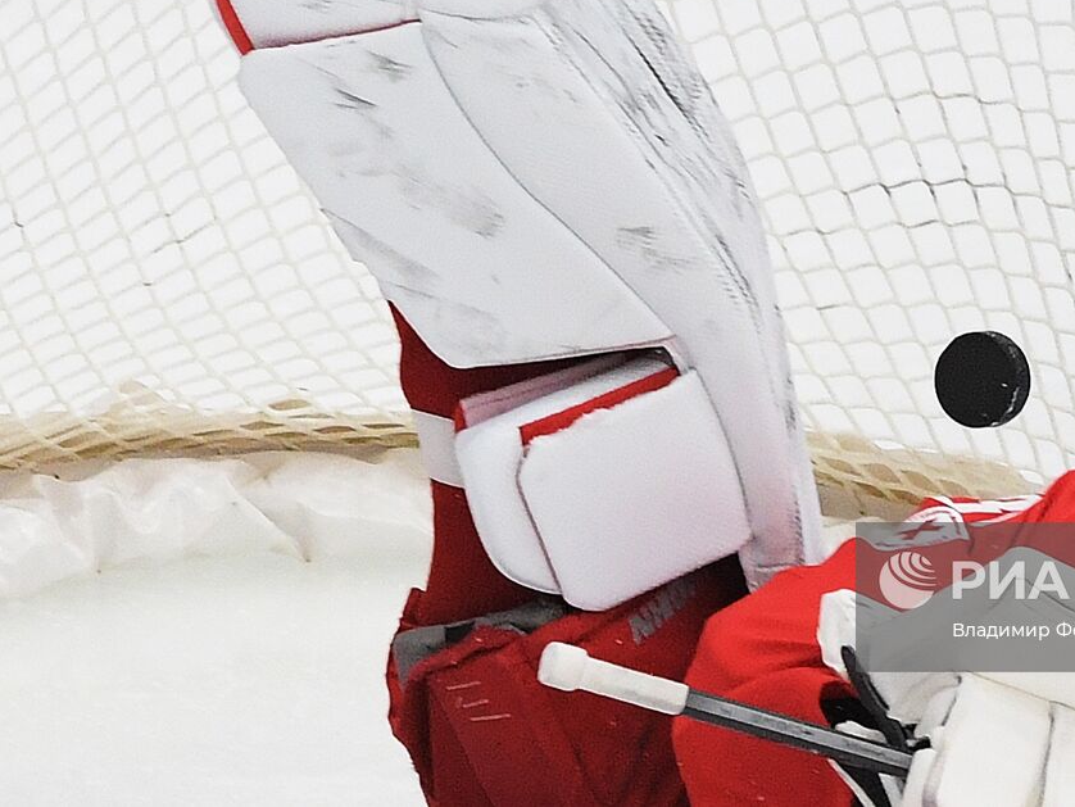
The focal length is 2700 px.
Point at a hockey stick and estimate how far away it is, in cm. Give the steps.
Pixel: (711, 711)
Opposite edges: (538, 660), (908, 767)
Size in pixels = sqrt((908 - 538)^2 + (767 - 660)^2) = 385 px
Physical size ≈ 28.8 cm
Distance = focal length * physical size / size in pixels = 2700 * 28.8 / 385 = 202.0 cm
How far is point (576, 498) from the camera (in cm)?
224.3
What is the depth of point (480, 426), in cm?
222.7
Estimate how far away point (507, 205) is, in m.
2.14
